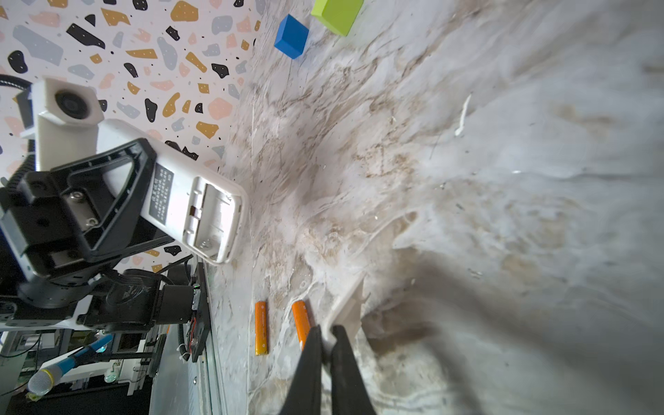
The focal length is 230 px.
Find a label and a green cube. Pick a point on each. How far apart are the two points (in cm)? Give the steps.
Label: at (162, 182), depth ≈ 15.6 cm
Green cube: at (335, 13), depth ≈ 20.2 cm
Difference in the image plane ≈ 18.4 cm
Depth difference = 20.2 - 15.6 = 4.6 cm
Straight-line distance = sqrt(difference in the image plane^2 + depth difference^2) = sqrt(18.4^2 + 4.6^2) = 19.0 cm
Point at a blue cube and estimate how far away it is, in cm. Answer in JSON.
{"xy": [294, 32], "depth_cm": 28.9}
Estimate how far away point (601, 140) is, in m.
0.072
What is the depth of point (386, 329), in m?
0.116
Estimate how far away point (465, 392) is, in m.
0.085
